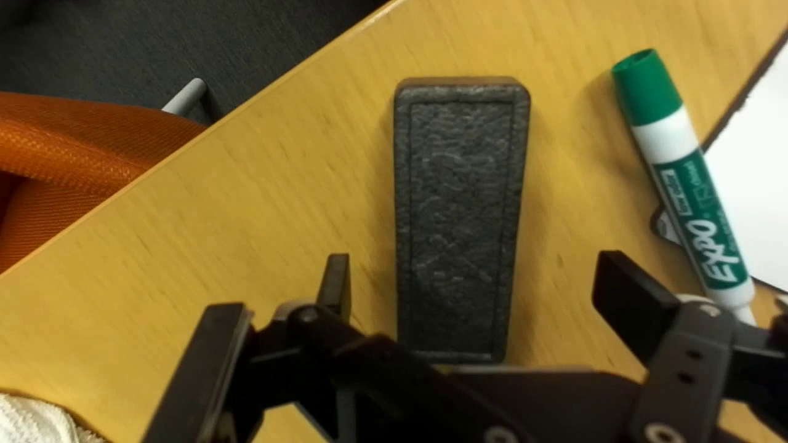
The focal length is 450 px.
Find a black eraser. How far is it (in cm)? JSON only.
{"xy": [460, 222], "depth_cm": 19.1}
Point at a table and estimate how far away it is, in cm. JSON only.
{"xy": [289, 184], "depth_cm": 21.4}
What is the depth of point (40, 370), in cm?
27.6
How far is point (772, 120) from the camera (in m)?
0.180
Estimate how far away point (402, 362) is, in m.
0.088
